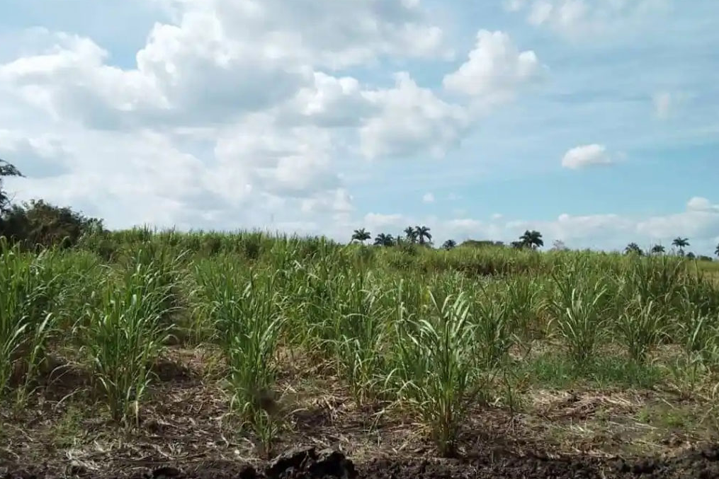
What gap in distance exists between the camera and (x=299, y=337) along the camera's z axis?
4967mm

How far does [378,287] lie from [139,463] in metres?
2.25

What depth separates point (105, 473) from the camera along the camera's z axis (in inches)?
125

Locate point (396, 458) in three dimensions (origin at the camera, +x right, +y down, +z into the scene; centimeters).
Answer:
(18, 107, 338)

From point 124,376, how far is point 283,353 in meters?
1.50

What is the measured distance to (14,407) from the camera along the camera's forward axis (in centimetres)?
386

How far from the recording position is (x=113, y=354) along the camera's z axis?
12.4 ft

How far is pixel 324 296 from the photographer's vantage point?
504 centimetres

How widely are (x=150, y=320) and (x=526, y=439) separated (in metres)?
2.44

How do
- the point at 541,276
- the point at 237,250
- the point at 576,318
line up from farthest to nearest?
the point at 237,250
the point at 541,276
the point at 576,318

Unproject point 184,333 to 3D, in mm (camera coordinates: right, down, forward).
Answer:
(-1402, 755, 5547)

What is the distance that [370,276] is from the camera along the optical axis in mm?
5740

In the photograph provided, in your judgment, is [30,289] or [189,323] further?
[189,323]

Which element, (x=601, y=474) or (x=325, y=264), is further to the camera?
(x=325, y=264)

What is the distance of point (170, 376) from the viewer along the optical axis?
4.62 metres

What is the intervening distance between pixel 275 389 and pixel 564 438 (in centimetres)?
166

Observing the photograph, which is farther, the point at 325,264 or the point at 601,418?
the point at 325,264

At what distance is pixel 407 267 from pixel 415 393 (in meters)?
6.32

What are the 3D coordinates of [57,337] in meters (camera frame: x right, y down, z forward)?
(-2.11, 0.69, 4.86)

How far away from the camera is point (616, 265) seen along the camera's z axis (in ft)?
27.3

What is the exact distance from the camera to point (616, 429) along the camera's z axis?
153 inches

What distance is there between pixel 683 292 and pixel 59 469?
207 inches

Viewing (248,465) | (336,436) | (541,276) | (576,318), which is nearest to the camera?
(248,465)
